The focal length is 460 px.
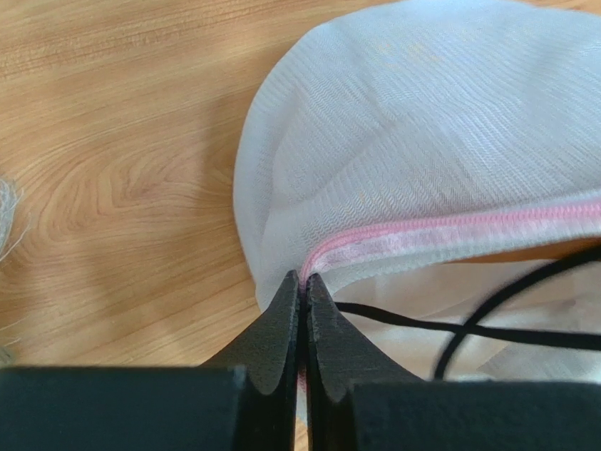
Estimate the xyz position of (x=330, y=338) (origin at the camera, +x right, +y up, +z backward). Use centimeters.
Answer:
(0.6, -2.2, -9.2)

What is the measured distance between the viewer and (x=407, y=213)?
5.36 inches

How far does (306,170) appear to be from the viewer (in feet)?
0.555

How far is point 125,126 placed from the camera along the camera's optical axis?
0.193m

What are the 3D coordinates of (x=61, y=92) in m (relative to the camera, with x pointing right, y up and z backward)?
(-0.094, 0.053, -0.183)

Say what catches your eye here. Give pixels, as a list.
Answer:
- bag [486, 125]

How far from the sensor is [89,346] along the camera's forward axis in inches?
7.45

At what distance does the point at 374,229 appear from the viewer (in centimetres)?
13.4

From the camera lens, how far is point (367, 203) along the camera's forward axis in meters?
0.144

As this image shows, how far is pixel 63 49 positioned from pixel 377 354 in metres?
0.173

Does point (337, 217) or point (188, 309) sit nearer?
point (337, 217)

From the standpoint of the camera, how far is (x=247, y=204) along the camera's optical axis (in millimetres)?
193

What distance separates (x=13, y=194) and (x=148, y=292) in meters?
0.064

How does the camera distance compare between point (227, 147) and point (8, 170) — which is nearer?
point (8, 170)

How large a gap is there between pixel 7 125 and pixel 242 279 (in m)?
0.113

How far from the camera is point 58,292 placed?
0.603 feet

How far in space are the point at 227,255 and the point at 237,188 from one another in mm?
34

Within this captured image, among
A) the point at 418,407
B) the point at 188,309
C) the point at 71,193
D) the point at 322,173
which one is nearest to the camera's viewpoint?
the point at 418,407
